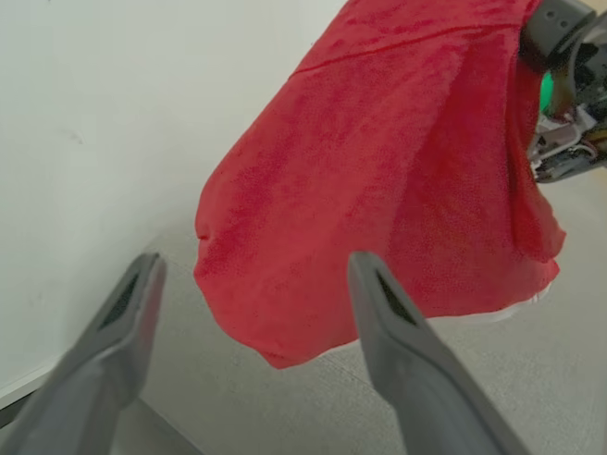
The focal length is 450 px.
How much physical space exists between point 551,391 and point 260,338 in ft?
1.171

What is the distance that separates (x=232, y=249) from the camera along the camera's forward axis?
26.5 centimetres

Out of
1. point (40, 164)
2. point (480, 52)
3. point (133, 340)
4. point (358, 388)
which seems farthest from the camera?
point (40, 164)

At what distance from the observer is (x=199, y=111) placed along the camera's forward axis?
0.748 metres

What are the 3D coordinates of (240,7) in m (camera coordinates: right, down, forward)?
(-0.105, -0.363, 0.733)

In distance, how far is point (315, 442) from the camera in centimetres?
44.8

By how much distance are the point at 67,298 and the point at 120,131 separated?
0.270 m

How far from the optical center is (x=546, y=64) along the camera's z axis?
0.198 metres

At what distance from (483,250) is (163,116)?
1.915 ft

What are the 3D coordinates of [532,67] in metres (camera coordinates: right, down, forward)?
(0.095, -0.068, 0.200)

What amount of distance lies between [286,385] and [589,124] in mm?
366

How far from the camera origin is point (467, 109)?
202 mm

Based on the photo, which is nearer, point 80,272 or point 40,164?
point 40,164

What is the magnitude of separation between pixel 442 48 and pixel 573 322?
0.517 m

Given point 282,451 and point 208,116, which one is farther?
point 208,116

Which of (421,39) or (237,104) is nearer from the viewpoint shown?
(421,39)

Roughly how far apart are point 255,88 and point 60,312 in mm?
523

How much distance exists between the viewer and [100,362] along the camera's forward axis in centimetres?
7.1

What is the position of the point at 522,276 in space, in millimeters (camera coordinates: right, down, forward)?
(103, 23, 227)

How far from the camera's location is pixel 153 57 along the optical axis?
2.067 feet

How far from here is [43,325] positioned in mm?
633

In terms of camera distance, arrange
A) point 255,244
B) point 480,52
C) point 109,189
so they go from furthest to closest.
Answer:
point 109,189, point 255,244, point 480,52

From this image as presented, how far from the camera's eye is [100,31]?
546 millimetres
